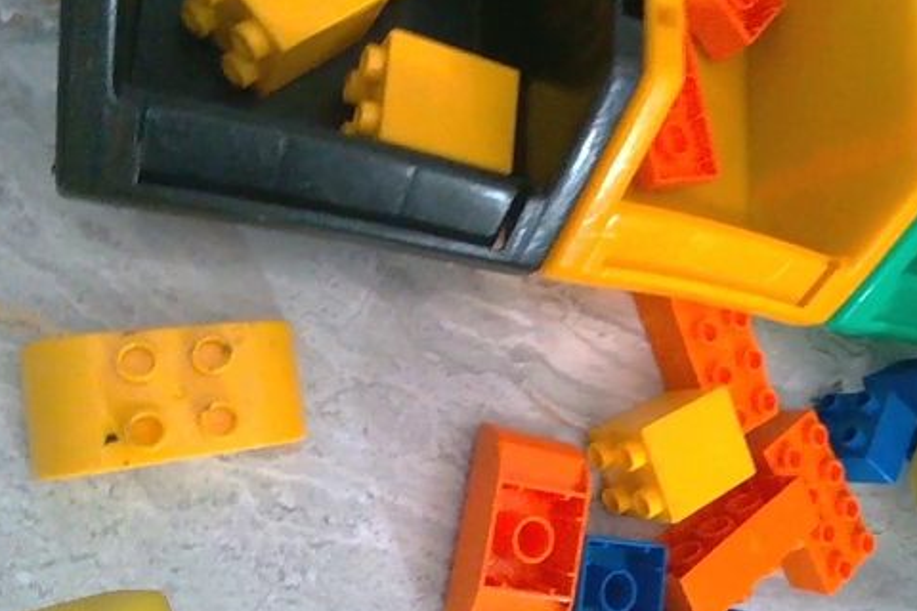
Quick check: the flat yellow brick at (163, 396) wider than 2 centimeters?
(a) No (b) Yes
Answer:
b
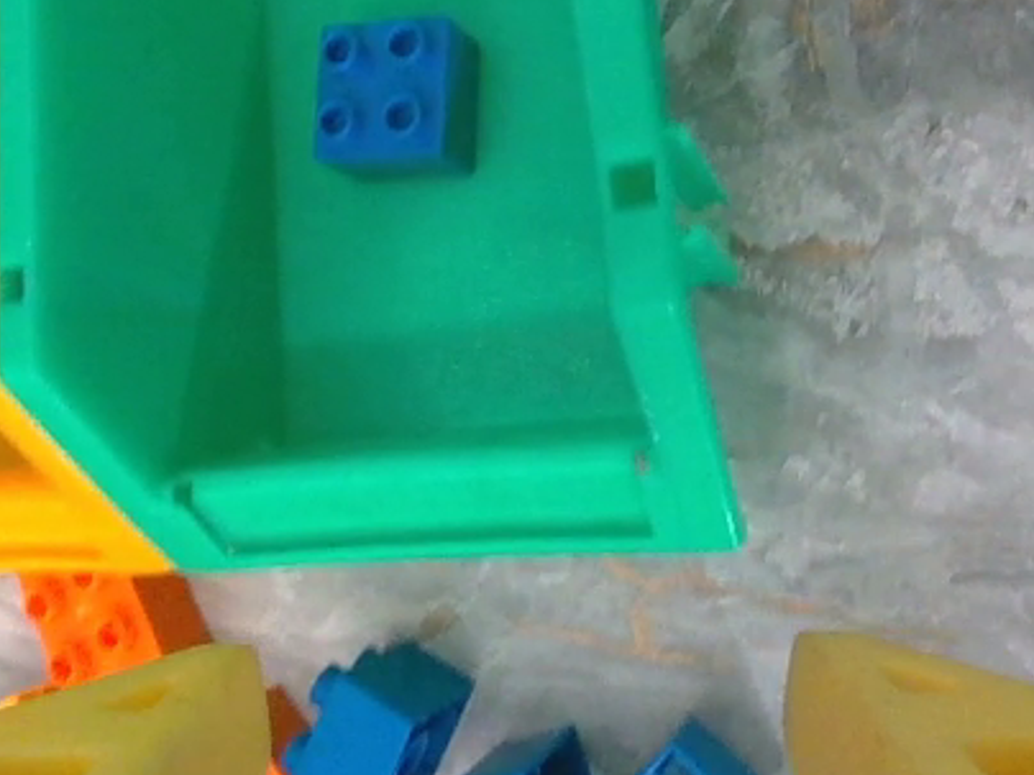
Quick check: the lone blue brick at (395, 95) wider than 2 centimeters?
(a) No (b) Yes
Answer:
b
